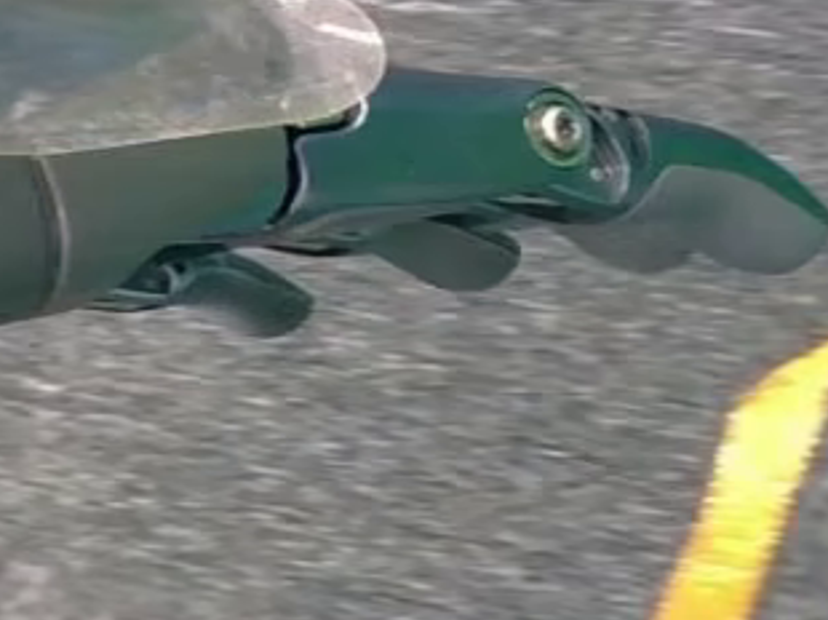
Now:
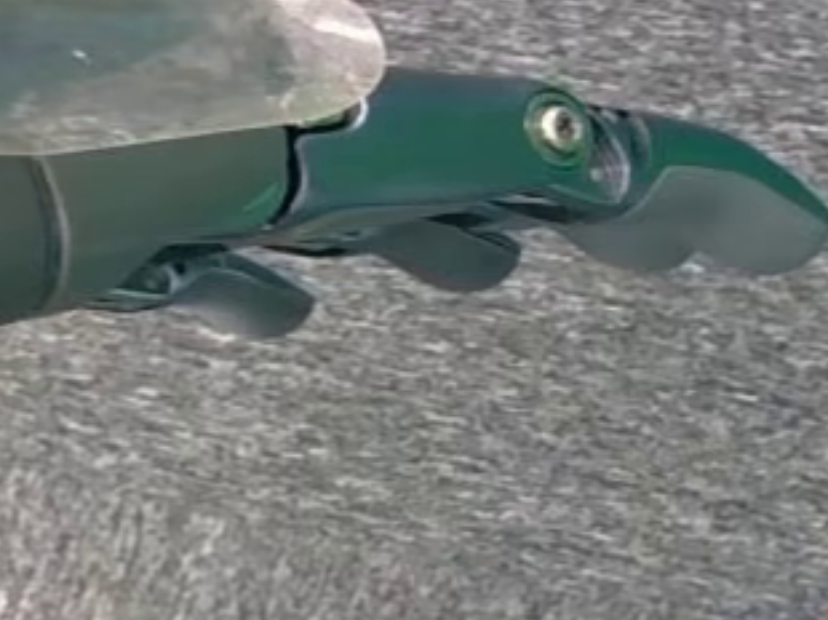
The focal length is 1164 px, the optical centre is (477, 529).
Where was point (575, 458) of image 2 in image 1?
[392, 510]
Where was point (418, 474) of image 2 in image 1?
[239, 524]
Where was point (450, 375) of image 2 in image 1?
[272, 428]
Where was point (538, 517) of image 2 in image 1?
[357, 566]
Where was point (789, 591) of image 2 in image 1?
out of view
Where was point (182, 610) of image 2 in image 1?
out of view
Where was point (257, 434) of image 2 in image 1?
[81, 483]
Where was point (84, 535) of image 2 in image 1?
out of view
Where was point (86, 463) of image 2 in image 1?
out of view
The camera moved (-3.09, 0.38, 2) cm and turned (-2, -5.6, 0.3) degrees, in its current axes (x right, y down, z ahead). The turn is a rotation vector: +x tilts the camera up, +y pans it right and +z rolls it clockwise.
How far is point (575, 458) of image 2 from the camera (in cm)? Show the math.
Same point in image 1: (392, 510)
Lens distortion: small
With the camera's turn undone = (392, 510) rotated by (2, 5.6, -0.3) degrees = (506, 470)
Parallax in x = 506 - 575 = -69 px
Pixels from centre = 506 - 477 = 29 px
Depth = (focal length * move right - pixels from centre * move ahead) / parallax = (1164 * (-3.09) - 29 * 2) / (-69) = (-3596.76 - 58) / (-69) = -3654.76 / (-69) = 53.0 cm
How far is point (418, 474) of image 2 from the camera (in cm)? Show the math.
Same point in image 1: (239, 524)
Lens distortion: small
With the camera's turn undone = (239, 524) rotated by (2, 5.6, -0.3) degrees = (355, 485)
Parallax in x = 355 - 418 = -63 px
Pixels from centre = 355 - 477 = -122 px
Depth = (focal length * move right - pixels from centre * move ahead) / parallax = (1164 * (-3.09) - (-122) * 2) / (-63) = (-3596.76 - (-244)) / (-63) = -3352.76 / (-63) = 53.2 cm
